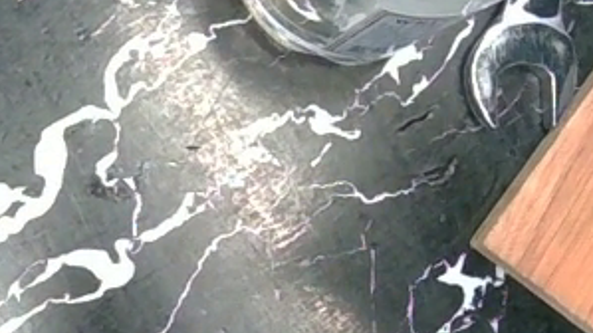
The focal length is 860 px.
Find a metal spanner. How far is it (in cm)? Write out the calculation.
Position in the image: (522, 42)
Edges: (473, 48), (572, 48)
Span in the image = 572 - 473 = 99 px
Physical span ~ 4.1 cm
Depth = focal length * physical span / span in the image = 860 * 4.1 / 99 = 35.6 cm
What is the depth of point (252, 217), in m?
0.33
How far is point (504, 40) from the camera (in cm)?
33.5
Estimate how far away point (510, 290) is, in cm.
34.2
